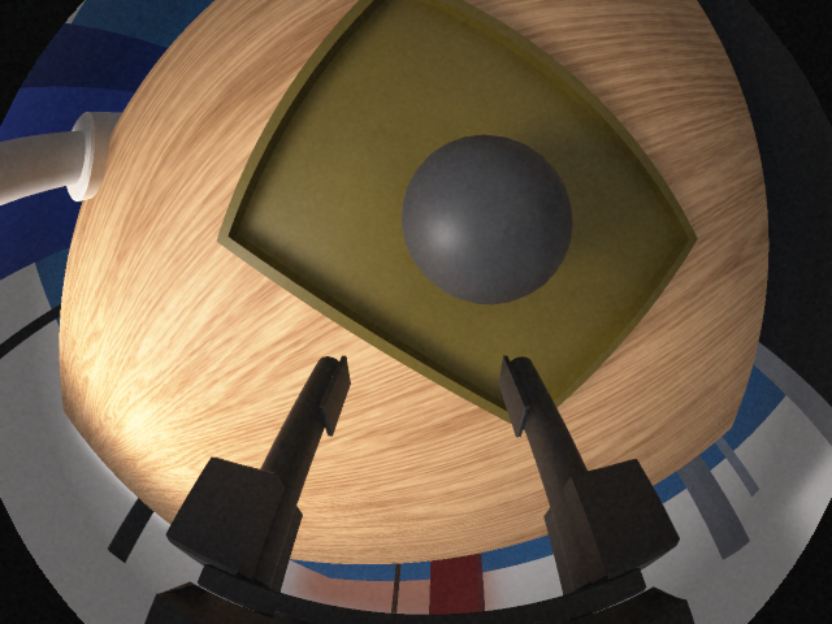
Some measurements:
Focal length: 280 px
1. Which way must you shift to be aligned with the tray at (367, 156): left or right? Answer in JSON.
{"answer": "left"}
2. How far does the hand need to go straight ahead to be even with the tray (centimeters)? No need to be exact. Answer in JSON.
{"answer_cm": 5}
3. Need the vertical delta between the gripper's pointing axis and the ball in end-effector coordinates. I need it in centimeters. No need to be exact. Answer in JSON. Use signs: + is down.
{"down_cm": -6}
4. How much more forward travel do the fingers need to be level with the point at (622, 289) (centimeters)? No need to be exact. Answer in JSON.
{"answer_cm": 5}
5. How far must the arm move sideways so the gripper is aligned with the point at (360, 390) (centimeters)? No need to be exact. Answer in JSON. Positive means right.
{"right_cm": -4}
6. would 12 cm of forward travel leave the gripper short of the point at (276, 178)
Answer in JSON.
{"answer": false}
